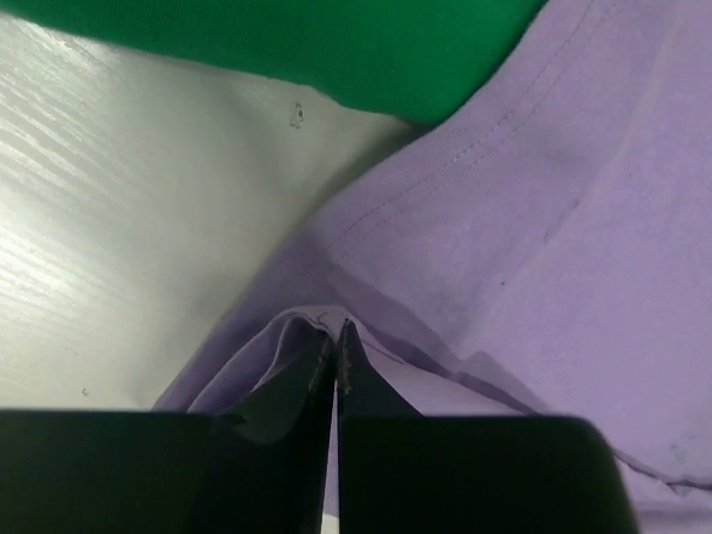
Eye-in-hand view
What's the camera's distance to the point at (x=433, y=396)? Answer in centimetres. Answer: approx. 20.1 centimetres
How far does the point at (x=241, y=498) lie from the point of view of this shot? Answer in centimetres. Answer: approx. 4.3 centimetres
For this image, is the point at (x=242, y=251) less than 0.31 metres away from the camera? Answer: yes
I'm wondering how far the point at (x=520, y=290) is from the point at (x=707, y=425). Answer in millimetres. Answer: approx. 210 millimetres
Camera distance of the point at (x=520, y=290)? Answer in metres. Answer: approx. 0.202 metres
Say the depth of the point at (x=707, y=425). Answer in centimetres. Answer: approx. 30.3 centimetres
